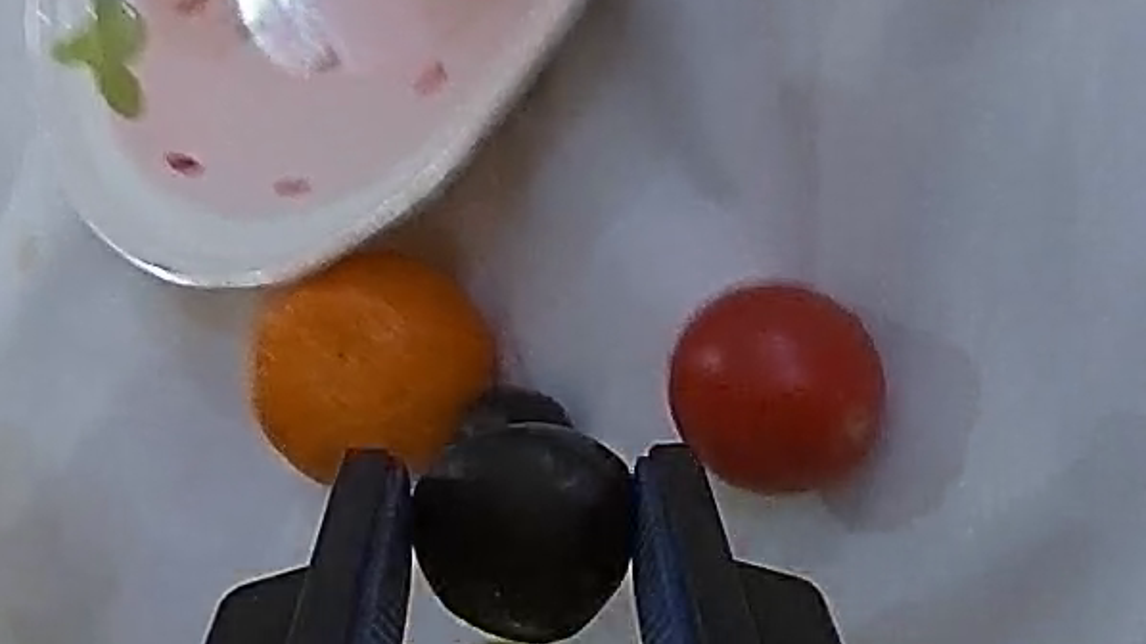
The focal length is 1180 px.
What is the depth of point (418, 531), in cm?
12.1
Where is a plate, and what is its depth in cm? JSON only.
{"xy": [263, 100], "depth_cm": 26.4}
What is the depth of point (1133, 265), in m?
0.137
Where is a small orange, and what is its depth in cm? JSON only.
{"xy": [372, 363], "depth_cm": 19.9}
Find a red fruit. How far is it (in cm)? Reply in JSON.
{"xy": [775, 388], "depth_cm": 15.5}
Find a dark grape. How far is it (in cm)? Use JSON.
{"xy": [526, 531], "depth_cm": 11.6}
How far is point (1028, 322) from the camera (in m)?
0.147
